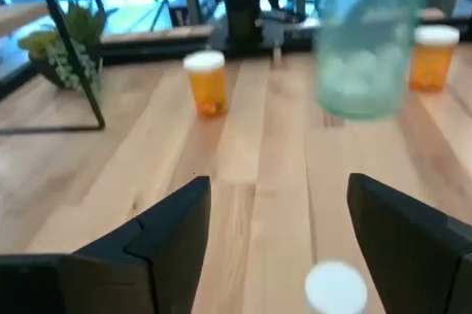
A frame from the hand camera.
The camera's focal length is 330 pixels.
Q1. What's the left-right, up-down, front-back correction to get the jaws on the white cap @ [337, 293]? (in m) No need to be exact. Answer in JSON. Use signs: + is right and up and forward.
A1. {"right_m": 0.03, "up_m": -0.06, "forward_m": 0.01}

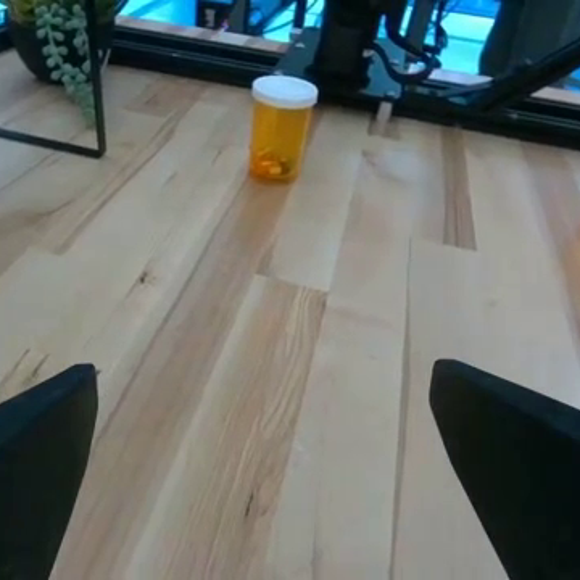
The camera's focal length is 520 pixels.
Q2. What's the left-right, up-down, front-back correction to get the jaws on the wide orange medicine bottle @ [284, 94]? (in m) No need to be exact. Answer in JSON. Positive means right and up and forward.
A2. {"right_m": 0.04, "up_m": 0.06, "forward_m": 0.28}

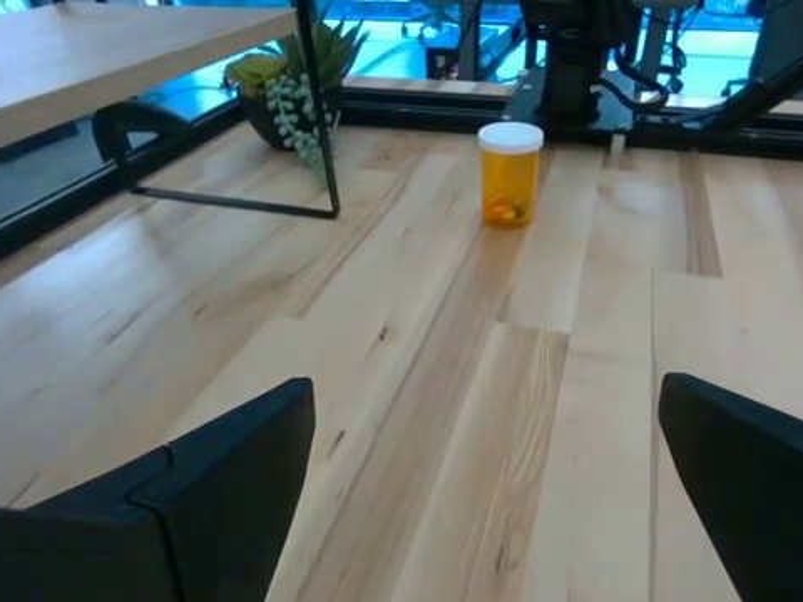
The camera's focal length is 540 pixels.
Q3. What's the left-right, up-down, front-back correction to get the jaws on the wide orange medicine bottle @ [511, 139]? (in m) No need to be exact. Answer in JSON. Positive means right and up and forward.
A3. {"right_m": 0.04, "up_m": 0.04, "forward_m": 0.29}

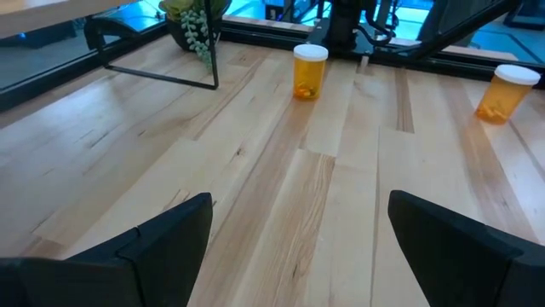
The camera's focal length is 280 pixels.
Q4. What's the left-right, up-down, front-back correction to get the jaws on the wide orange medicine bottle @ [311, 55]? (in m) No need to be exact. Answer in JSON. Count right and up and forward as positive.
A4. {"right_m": 0.04, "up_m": 0.06, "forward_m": 0.28}

